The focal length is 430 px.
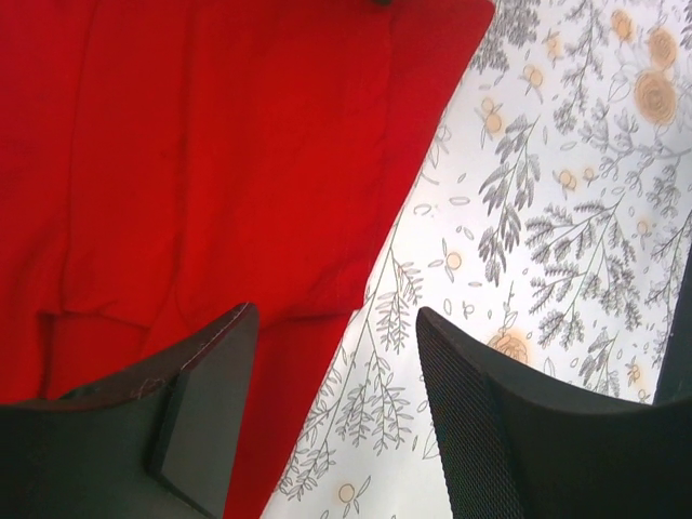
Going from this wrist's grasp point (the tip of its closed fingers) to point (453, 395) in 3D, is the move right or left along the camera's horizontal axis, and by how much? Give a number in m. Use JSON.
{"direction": "right", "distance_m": 0.029}

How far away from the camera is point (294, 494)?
199mm

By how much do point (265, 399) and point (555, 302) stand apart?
181 millimetres

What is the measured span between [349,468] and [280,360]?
6.8 centimetres

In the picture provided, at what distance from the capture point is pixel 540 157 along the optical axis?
0.261 meters

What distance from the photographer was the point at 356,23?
0.207 meters

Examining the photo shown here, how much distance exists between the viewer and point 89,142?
180 millimetres

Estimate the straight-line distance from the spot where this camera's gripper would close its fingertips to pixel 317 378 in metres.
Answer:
0.058

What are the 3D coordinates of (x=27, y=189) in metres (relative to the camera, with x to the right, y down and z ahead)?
(-0.127, -0.030, 0.171)

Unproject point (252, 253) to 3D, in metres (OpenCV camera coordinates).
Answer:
(-0.036, -0.004, 0.181)

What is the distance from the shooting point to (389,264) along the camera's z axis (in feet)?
0.736

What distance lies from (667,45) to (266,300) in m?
0.346

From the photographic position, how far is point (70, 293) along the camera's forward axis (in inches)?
6.72

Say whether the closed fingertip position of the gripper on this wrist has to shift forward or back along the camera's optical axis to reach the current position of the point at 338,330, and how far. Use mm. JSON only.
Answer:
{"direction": "forward", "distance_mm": 51}

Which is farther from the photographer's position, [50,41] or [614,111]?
[614,111]

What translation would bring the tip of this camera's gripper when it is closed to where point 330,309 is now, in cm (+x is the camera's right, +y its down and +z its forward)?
(-0.2, 0.2, 3.8)

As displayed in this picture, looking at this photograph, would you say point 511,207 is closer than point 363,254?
No

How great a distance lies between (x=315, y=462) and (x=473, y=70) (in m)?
0.235

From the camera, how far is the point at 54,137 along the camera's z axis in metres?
0.176

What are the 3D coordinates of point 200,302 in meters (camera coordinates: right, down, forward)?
(-0.057, 0.016, 0.176)

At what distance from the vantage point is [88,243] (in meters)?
0.175

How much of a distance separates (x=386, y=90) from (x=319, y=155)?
0.164 feet

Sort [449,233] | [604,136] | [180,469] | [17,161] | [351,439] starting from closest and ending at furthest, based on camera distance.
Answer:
[180,469], [17,161], [351,439], [449,233], [604,136]

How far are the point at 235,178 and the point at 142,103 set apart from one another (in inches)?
2.16

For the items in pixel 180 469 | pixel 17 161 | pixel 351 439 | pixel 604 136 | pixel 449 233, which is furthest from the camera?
pixel 604 136

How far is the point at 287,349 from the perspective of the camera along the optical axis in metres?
0.191
